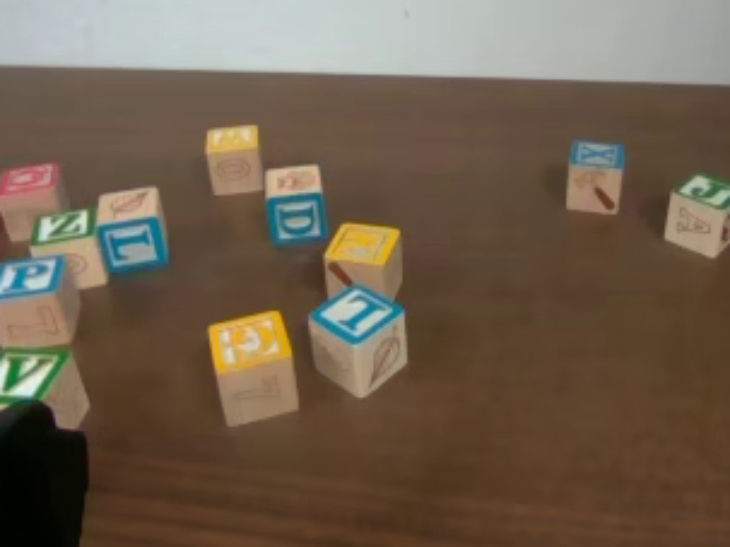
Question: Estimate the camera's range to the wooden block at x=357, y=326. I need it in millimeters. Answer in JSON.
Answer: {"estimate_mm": 329}

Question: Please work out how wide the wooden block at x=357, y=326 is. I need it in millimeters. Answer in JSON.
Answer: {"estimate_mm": 46}

